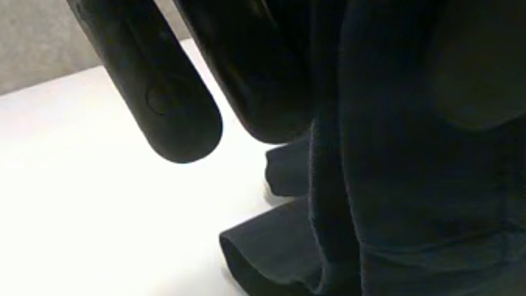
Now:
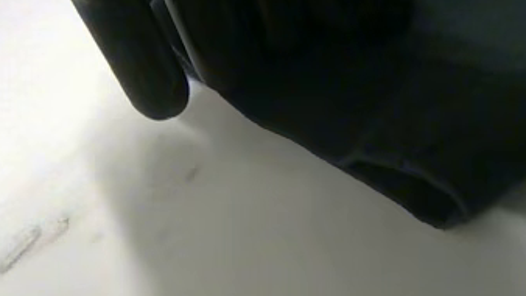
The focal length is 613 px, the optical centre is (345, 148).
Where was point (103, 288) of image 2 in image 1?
out of view
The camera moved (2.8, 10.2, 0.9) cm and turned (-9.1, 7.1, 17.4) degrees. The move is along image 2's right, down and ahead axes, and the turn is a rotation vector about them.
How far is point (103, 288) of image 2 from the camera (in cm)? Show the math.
Match in image 1: out of view, so can't triangulate
Estimated depth ≈ 14.3 cm
